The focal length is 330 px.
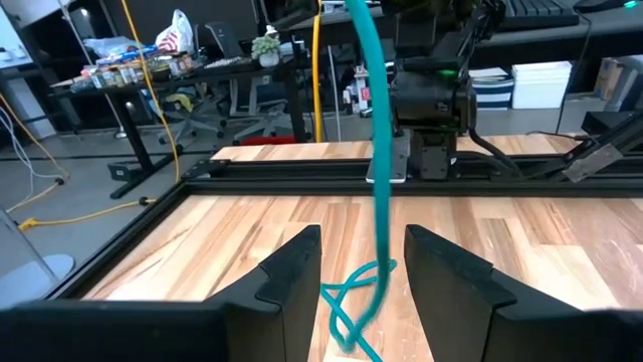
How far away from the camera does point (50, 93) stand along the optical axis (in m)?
2.03

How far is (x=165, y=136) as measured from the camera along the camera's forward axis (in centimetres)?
346.0

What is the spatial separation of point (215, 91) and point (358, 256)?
322.0 centimetres

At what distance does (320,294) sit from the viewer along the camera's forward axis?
30.0 centimetres

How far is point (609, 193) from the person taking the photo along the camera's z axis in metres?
0.35

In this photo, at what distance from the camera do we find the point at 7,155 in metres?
3.47

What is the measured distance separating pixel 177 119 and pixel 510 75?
123.67 inches

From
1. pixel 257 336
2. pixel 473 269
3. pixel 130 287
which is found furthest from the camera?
pixel 130 287

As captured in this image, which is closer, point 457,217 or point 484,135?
point 457,217

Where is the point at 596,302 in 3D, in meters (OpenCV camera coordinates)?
(0.213, 0.092, 0.252)

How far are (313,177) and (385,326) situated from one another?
0.806ft

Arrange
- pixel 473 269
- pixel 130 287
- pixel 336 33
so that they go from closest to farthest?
1. pixel 473 269
2. pixel 130 287
3. pixel 336 33

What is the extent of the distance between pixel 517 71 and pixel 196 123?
2.92m

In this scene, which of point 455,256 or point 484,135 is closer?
point 455,256

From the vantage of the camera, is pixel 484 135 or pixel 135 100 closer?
pixel 484 135

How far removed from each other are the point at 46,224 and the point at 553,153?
9.301 feet

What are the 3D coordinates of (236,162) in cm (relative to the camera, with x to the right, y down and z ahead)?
(-14.6, -3.6, 54.2)

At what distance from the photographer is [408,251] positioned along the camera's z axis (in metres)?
0.10

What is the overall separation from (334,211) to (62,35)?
175.36 inches

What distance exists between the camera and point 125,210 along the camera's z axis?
87.40 inches

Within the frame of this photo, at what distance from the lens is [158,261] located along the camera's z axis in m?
0.38

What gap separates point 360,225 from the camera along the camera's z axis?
1.246 feet

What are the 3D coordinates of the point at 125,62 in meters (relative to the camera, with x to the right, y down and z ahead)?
(-1.155, -0.703, 1.866)
